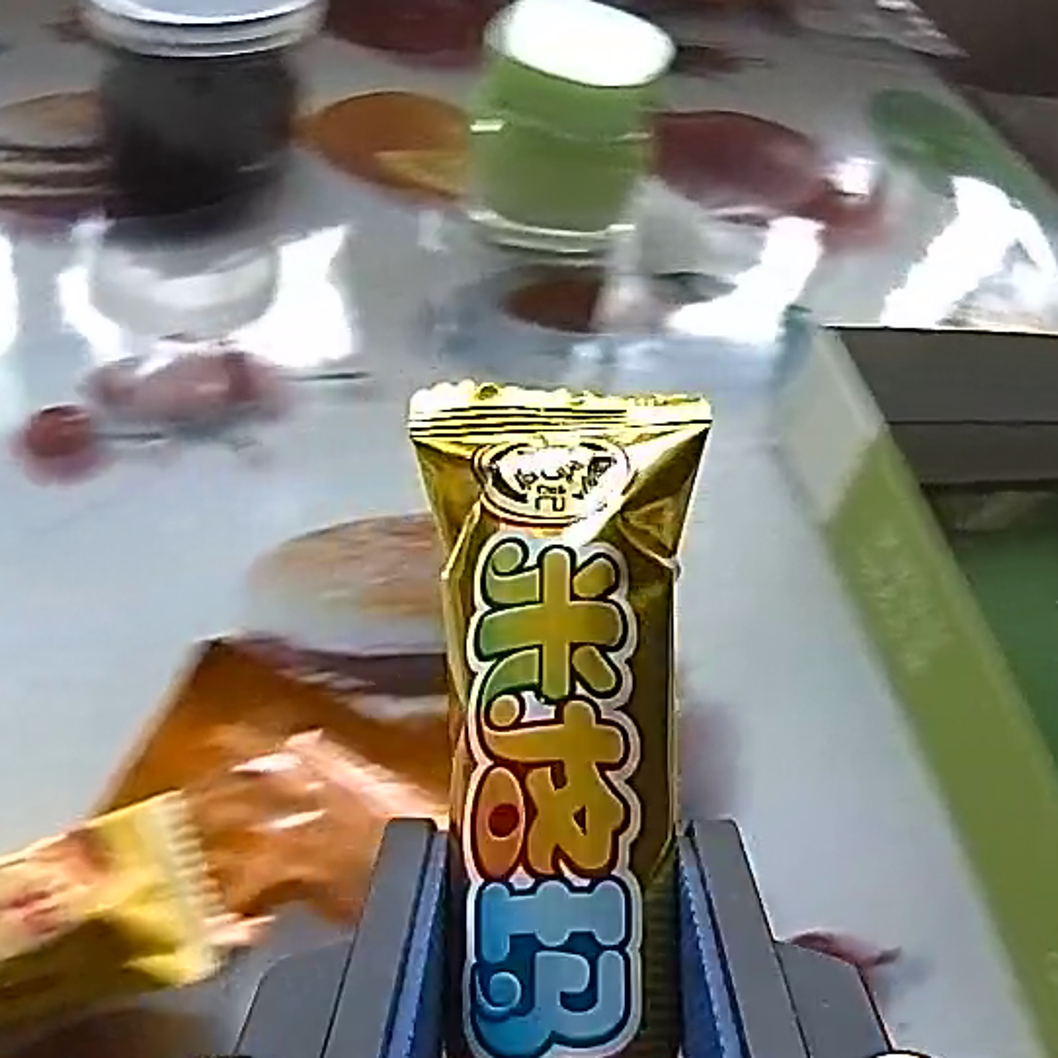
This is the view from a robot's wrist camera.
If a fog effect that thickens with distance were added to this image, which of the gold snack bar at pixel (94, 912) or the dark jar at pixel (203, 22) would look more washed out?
the dark jar
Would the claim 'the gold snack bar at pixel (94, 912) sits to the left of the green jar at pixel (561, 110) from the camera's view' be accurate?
yes
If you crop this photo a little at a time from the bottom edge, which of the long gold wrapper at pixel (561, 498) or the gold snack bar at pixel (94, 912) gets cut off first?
the gold snack bar
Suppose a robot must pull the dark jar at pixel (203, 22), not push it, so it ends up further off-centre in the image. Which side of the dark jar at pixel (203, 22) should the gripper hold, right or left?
left
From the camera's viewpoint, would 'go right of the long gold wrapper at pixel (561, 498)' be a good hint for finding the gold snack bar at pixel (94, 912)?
no
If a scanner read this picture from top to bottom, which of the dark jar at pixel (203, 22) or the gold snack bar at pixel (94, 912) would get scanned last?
the gold snack bar
